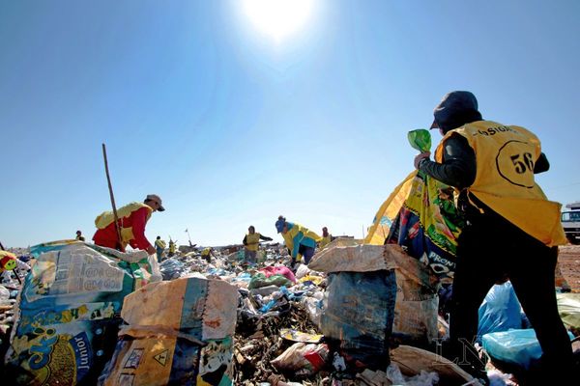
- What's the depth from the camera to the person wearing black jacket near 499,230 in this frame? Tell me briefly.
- Roughly 5.4 ft from the viewpoint.
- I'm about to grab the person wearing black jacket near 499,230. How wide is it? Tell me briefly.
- Around 1.6 ft, I'd say.
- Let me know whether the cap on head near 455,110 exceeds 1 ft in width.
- no
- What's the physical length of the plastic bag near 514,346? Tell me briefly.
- Looks like 1.5 ft.
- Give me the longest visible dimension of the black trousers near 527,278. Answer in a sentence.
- I'd put the black trousers near 527,278 at 2.9 ft.
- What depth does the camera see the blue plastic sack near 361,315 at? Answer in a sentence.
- The depth is 6.6 ft.
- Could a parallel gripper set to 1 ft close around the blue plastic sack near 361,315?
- no
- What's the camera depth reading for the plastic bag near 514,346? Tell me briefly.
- Maybe 5.9 ft.
